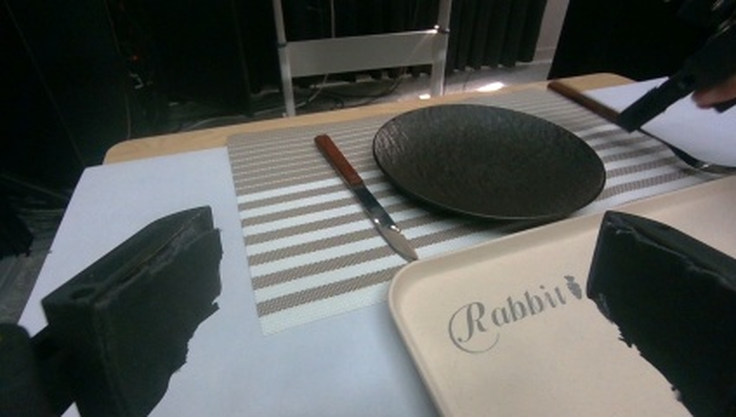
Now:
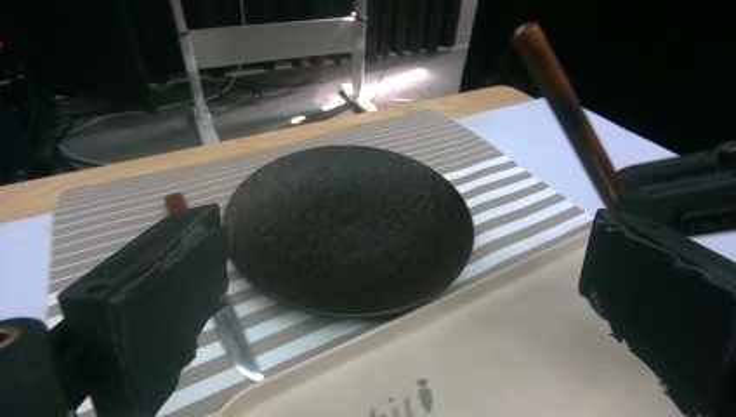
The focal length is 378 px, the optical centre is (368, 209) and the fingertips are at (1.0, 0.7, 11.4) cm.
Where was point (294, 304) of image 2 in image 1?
[445, 214]
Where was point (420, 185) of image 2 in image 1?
[543, 136]
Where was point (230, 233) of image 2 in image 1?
[380, 160]
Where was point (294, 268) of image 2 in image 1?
[438, 189]
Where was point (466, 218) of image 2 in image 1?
[594, 159]
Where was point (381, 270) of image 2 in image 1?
[517, 195]
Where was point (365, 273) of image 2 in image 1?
[503, 197]
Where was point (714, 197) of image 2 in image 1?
out of view
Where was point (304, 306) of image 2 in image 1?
[455, 215]
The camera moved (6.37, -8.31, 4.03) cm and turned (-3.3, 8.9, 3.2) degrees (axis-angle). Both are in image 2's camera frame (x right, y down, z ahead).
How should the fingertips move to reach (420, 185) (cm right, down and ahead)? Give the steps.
Match in image 1: (543, 136)
Lens distortion: small
With the camera's turn undone = (543, 136) rotated by (3.3, -8.9, -3.2) degrees = (473, 110)
Parallax in y = 110 - 185 = -75 px
Pixels from centre = 110 - 209 = -99 px
Depth = (focal length * move down - pixels from centre * move ahead) / parallax = (378 * (-8.31) - (-99) * 4.03) / (-75) = (-3141.18 - (-398.97)) / (-75) = -2742.21 / (-75) = 36.6 cm
Right of the camera = (x - centre x) * depth / focal length = (420 - 368) * 36.6 / 378 = 5.0 cm
Down from the camera = (y - centre y) * depth / focal length = (185 - 209) * 36.6 / 378 = -2.3 cm
From the fingertips = (right, down, depth) - fingertips = (5.0, -2.3, 36.6) - (1.0, 0.7, 11.4) = (4.0, -3.0, 25.2) cm
Is that point where the fingertips would close? no
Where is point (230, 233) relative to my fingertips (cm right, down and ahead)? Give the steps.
Match in image 1: (380, 160)
Lens distortion: small
With the camera's turn undone = (380, 160) rotated by (3.3, -8.9, -3.2) degrees = (317, 138)
Parallax in y = 138 - 233 = -95 px
Pixels from centre = 138 - 209 = -71 px
Depth = (focal length * move down - pixels from centre * move ahead) / parallax = (378 * (-8.31) - (-71) * 4.03) / (-95) = (-3141.18 - (-286.13)) / (-95) = -2855.05 / (-95) = 30.1 cm
Right of the camera = (x - centre x) * depth / focal length = (230 - 368) * 30.1 / 378 = -11.0 cm
Down from the camera = (y - centre y) * depth / focal length = (233 - 209) * 30.1 / 378 = 1.9 cm
From the fingertips = (right, down, depth) - fingertips = (-11.0, 1.9, 30.1) - (1.0, 0.7, 11.4) = (-12.0, 1.2, 18.7) cm
Is that point where the fingertips would close? no
